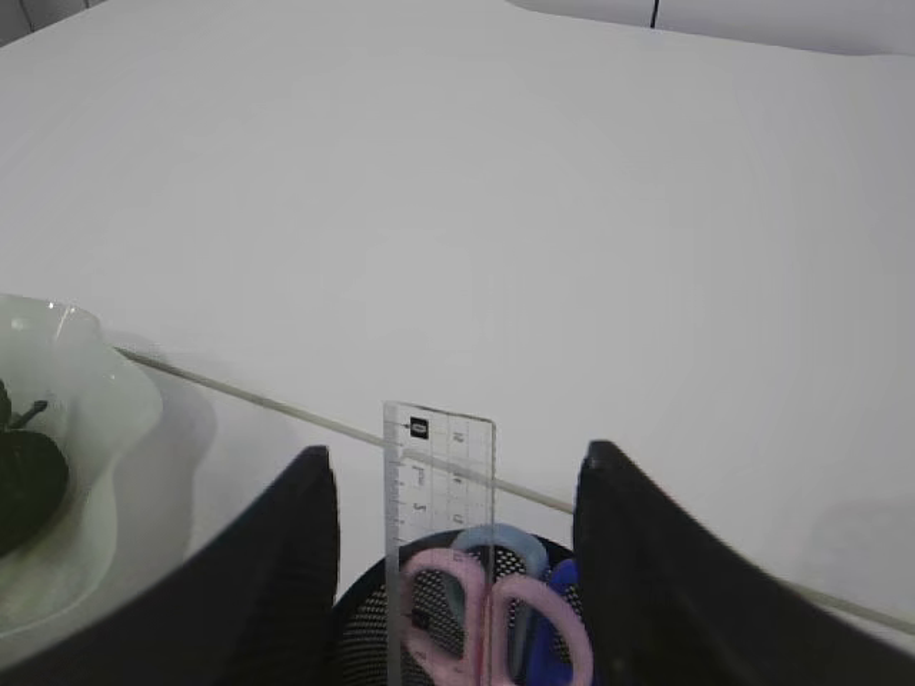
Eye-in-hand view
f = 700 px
Can you tell me the distance from the gripper's fingers to the pink scissors? In cm, please. 7.1
you're the gripper. is the ruler less than 2.5 cm from your fingertips? Answer yes or no. No
